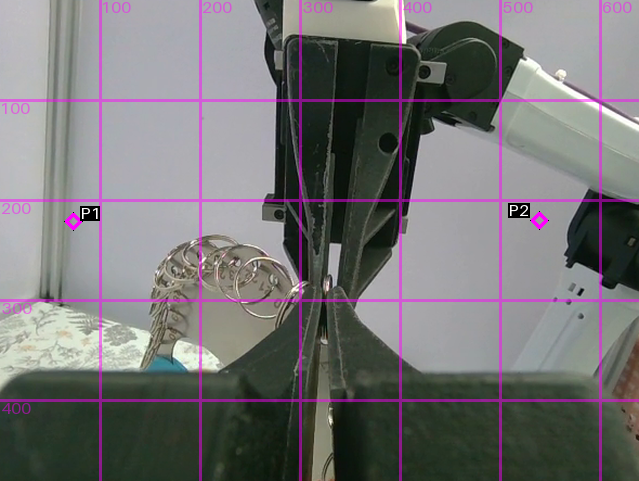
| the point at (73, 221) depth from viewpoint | 81.0 centimetres |
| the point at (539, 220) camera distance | 68.7 centimetres |
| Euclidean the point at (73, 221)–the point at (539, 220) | 84.3 centimetres |
